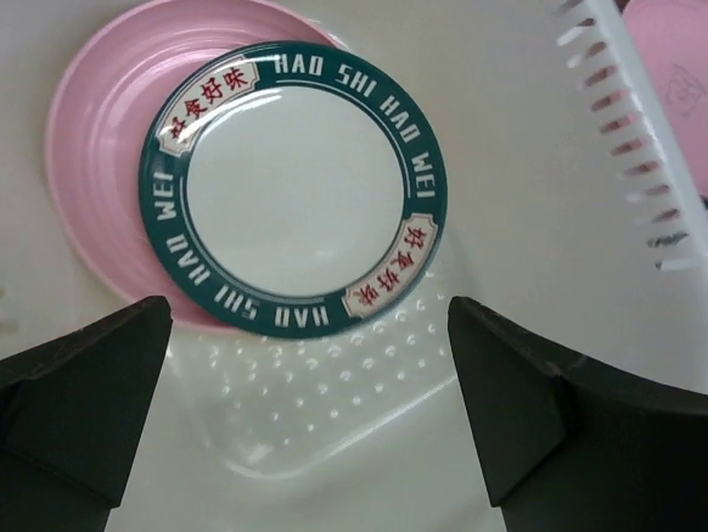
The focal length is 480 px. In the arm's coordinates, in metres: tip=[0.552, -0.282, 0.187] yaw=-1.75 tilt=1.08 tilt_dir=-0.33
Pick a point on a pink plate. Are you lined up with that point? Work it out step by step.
Pink plate: at (124, 74)
Spot straight below the gripper: (264, 321)
Error right in the picture ≈ -0.083 m
Error up in the picture ≈ 0.139 m
Picture right, in the arm's axes = (cos(yaw), sin(yaw)) = (cos(-1.75), sin(-1.75)) = (-0.178, -0.984)
Picture up, in the arm's axes = (-sin(yaw), cos(yaw)) = (0.984, -0.178)
Move = error right × picture right + error up × picture up = -0.083 × (-0.178, -0.984) + 0.139 × (0.984, -0.178) = (0.152, 0.057) m
Target = tip + move = (0.552, -0.282) + (0.152, 0.057) = (0.704, -0.225) m
Distance to move = √(0.152² + 0.057²) = 0.162 m
Lined up (within 0.02 m)? 0.162 ≥ 0.02, so no
